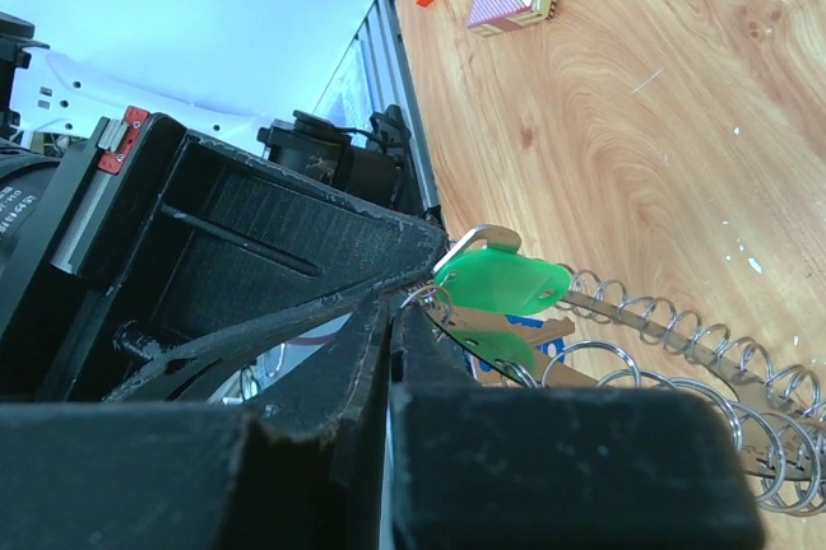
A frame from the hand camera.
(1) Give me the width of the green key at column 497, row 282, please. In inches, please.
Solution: 0.7
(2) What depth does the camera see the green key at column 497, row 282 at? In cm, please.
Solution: 15.8
